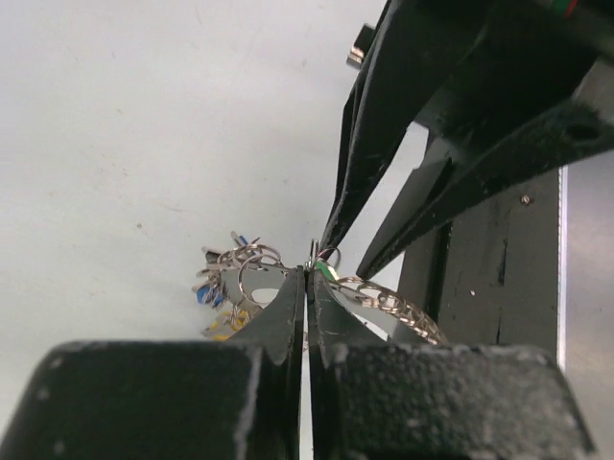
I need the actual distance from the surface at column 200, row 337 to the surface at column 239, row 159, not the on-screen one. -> 0.181 m
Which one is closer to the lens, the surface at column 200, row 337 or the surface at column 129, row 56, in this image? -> the surface at column 200, row 337
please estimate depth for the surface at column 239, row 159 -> 0.390 m
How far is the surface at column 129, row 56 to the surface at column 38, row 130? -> 0.129 m
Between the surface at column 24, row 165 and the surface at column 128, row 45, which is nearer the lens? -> the surface at column 24, row 165
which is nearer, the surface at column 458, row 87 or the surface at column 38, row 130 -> the surface at column 458, row 87
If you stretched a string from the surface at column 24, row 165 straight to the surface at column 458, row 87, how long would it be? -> 0.402 m
